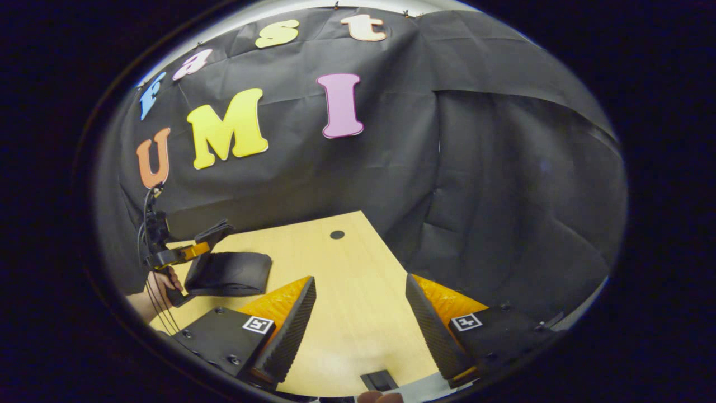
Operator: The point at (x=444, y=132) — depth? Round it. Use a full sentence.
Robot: Looking through the camera, the point at (x=444, y=132) is about 29 inches away.
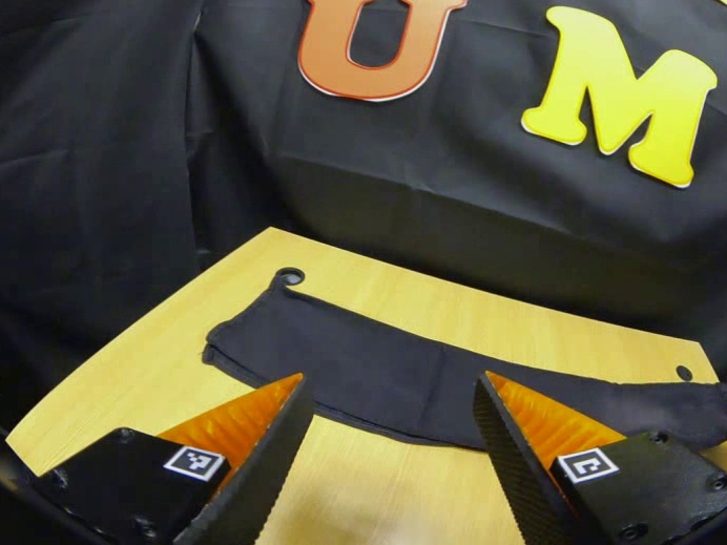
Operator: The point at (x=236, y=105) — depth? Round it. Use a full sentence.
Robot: Looking through the camera, the point at (x=236, y=105) is about 23 inches away.
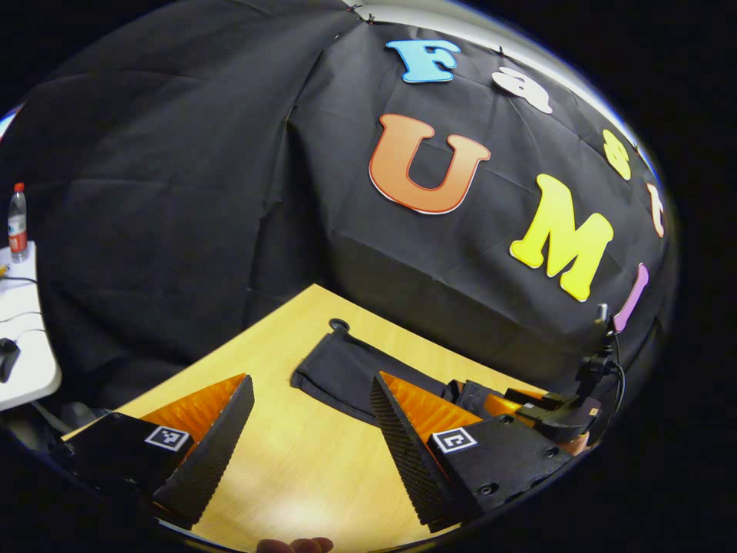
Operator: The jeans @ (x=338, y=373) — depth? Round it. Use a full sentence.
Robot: Looking through the camera, the jeans @ (x=338, y=373) is about 15 inches away.
